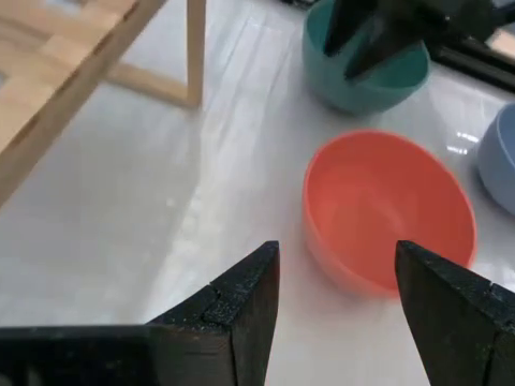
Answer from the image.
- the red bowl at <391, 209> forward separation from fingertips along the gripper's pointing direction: 23.1 cm.
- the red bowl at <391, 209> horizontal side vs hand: Right.
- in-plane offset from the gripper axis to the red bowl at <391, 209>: Right 7.5 cm, down 7.8 cm.
